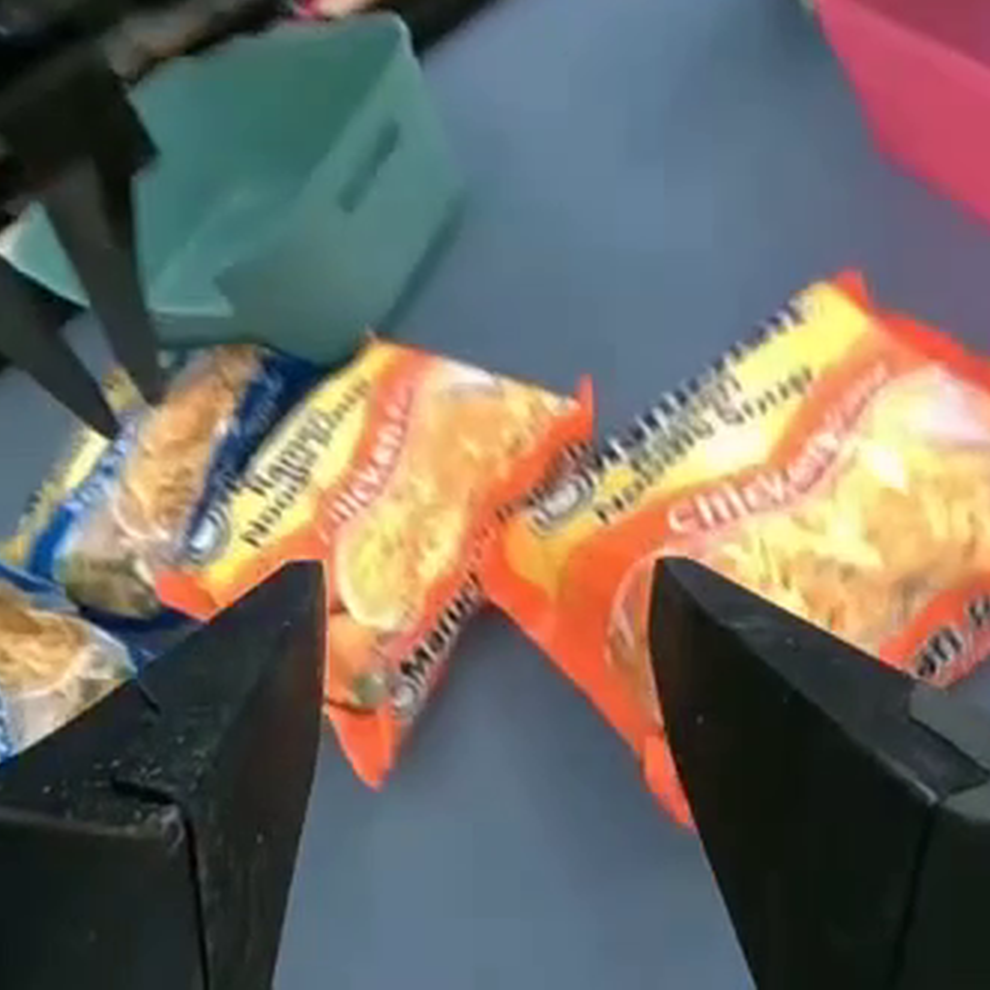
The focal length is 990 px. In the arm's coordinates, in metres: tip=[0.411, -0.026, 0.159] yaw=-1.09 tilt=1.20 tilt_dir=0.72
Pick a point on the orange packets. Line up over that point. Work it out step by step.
Orange packets: pixel (829, 512)
Where the gripper would land: (845, 986)
Offset right in the image ≈ 0.031 m
Offset up in the image ≈ 0.083 m
Image right, in the arm's axes = (cos(yaw), sin(yaw)) = (cos(-1.09), sin(-1.09)) = (0.462, -0.887)
Image up, in the arm's axes = (-sin(yaw), cos(yaw)) = (0.887, 0.462)
Move = offset right × image right + offset up × image up = 0.031 × (0.462, -0.887) + 0.083 × (0.887, 0.462) = (0.088, 0.011) m
Goal = tip + move = (0.411, -0.026) + (0.088, 0.011) = (0.499, -0.015) m
Length of the move = √(0.088² + 0.011²) = 0.089 m
Lined up already (within 0.02 m)? 0.089 ≥ 0.02, so no
